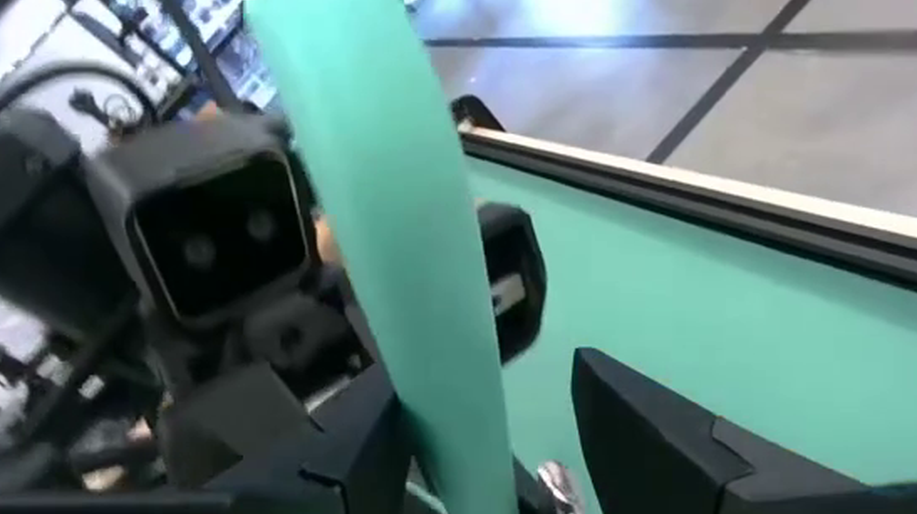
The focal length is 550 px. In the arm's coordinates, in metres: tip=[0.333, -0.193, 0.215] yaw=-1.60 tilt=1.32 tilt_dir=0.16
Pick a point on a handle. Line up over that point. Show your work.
Handle: at (423, 322)
Spot straight below the gripper: below the picture
Gap right in the picture ≈ 0.009 m
Gap up in the picture ≈ -0.020 m, after correcting for the viewing angle (in raw pixels, the point is above the landing spot)
Picture right, in the arm's axes = (cos(yaw), sin(yaw)) = (cos(-1.60), sin(-1.60)) = (-0.029, -1.000)
Picture up, in the arm's axes = (-sin(yaw), cos(yaw)) = (1.000, -0.029)
Move = gap right * picture right + gap up * picture up = 0.009 * (-0.029, -1.000) + (-0.020) * (1.000, -0.029) = (-0.020, -0.008) m
Target = tip + move = (0.333, -0.193) + (-0.020, -0.008) = (0.313, -0.201) m
Distance to move = sqrt((-0.020)^2 + (-0.008)^2) = 0.022 m
Lined up before moving (within 0.02 m)? 0.022 >= 0.02, so no
